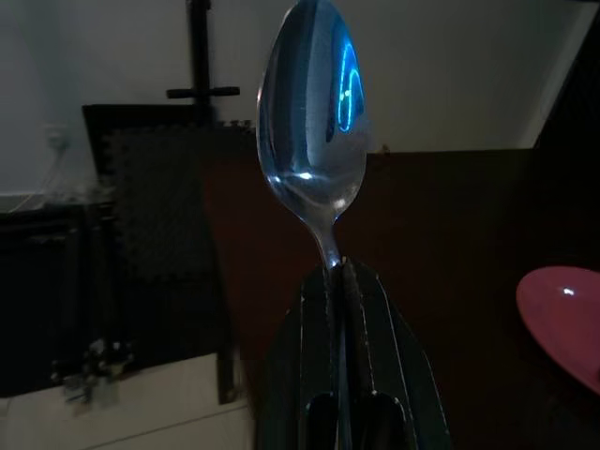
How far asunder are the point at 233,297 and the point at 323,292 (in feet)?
0.959

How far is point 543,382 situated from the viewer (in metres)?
0.322

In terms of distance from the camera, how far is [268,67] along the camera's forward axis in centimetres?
12.1

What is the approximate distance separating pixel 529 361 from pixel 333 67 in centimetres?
32.6

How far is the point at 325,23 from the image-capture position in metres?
0.120

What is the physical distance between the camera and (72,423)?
0.936 metres

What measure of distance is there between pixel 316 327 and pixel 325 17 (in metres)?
0.095

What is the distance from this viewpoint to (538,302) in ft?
1.308

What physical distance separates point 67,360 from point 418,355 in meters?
1.083

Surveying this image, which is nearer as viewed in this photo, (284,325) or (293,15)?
(284,325)

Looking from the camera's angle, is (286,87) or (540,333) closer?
(286,87)

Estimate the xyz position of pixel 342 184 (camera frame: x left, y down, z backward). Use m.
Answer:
(-0.011, -0.014, -0.126)

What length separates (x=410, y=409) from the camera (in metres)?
0.066

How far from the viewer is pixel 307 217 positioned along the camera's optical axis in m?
0.122

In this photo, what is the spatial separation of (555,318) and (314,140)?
37.6cm

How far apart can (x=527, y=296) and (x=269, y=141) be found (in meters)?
0.381

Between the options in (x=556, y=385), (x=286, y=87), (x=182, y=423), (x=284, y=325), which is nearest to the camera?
(x=284, y=325)

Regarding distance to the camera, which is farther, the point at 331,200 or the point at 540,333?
the point at 540,333

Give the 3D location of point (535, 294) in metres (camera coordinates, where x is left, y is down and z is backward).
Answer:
(-0.236, 0.068, -0.406)

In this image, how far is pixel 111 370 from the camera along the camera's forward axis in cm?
102.0

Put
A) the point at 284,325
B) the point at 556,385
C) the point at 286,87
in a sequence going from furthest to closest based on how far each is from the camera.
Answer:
the point at 556,385, the point at 286,87, the point at 284,325

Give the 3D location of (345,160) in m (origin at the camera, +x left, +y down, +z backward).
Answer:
(-0.012, -0.022, -0.127)

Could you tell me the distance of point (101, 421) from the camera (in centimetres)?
94.4
